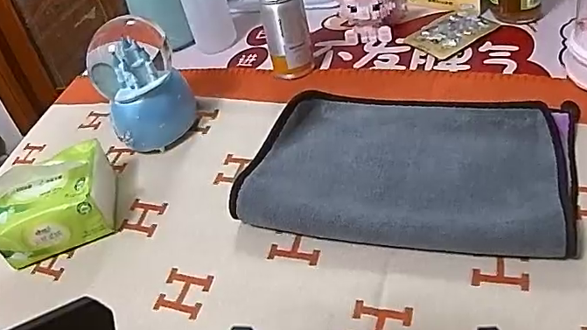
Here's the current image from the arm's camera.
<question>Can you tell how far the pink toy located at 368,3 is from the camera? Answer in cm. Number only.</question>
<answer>64.2</answer>
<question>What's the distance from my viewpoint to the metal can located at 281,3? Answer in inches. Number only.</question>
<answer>22.7</answer>
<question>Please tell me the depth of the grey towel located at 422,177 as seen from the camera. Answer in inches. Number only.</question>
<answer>18.9</answer>
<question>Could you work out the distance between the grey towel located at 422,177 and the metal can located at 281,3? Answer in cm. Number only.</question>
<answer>26.8</answer>
